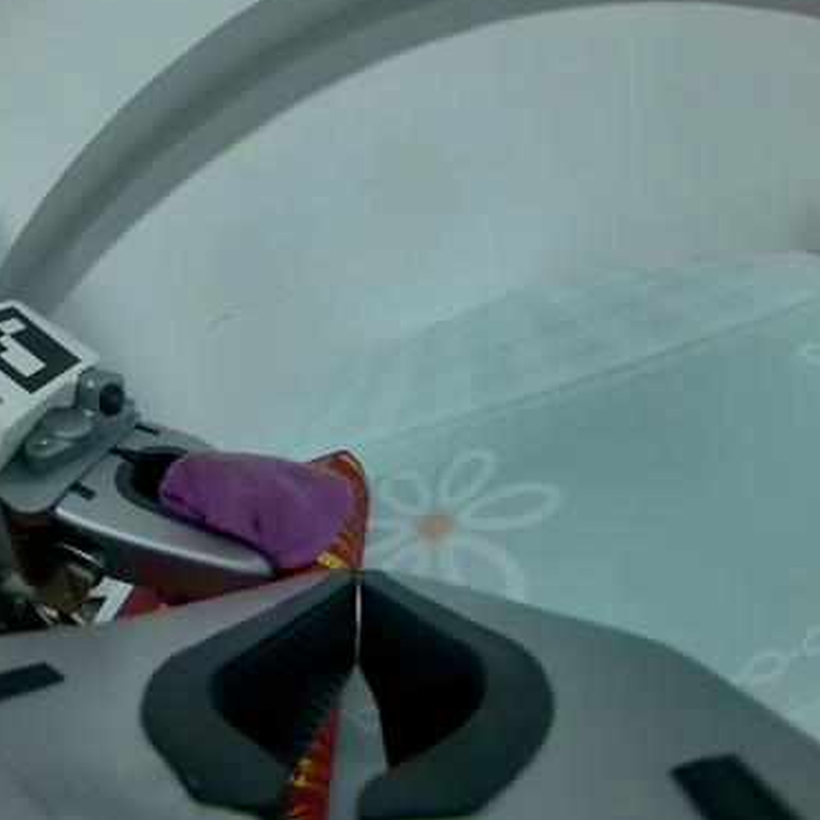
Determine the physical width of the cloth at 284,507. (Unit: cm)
4.1 cm.
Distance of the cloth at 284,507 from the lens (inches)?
5.7 in.
